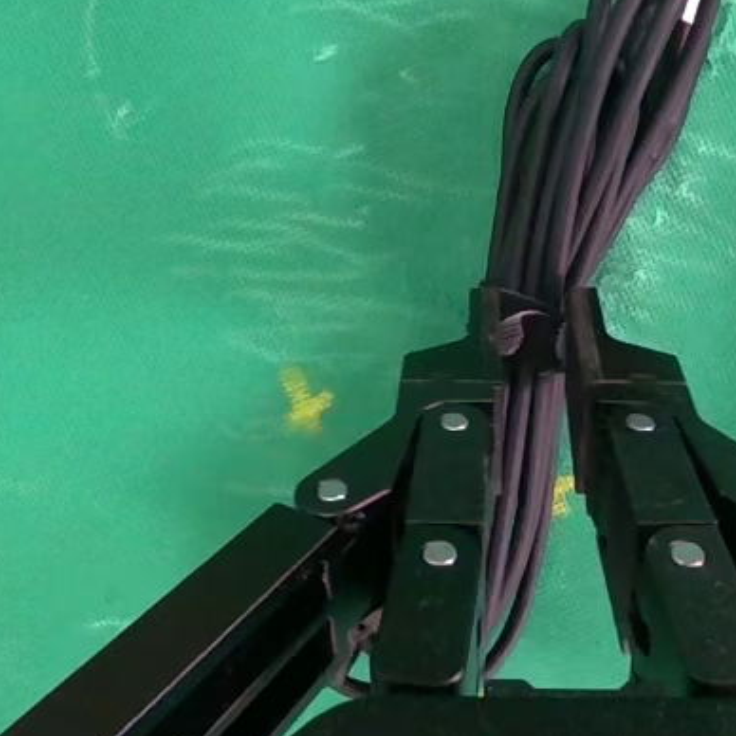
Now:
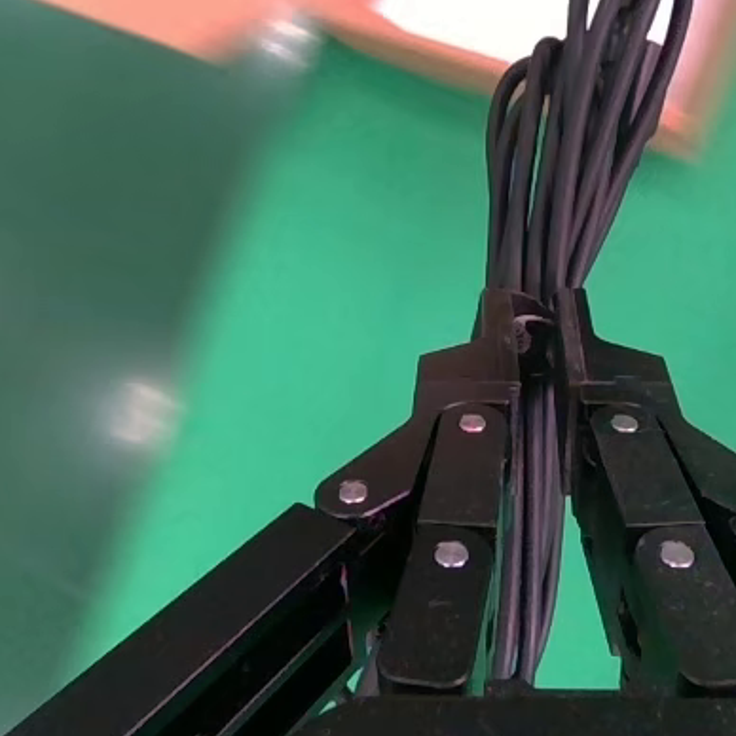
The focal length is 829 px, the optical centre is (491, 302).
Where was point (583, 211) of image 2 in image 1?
moved
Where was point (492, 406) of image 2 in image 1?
on the gripper
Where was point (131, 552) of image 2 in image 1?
out of view
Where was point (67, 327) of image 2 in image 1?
out of view
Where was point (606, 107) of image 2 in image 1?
moved
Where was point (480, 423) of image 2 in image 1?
on the gripper
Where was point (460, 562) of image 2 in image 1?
on the gripper
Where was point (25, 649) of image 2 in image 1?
out of view
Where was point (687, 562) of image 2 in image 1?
on the gripper
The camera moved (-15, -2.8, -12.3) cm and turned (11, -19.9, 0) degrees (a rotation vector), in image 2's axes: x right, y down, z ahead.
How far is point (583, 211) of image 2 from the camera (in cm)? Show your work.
Match in image 1: it moved, so can't triangulate
Depth by eye ≈ 16.4 cm
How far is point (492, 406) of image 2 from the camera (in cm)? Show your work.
Match in image 1: it moves with the camera, so can't triangulate
Depth by eye ≈ 12.6 cm
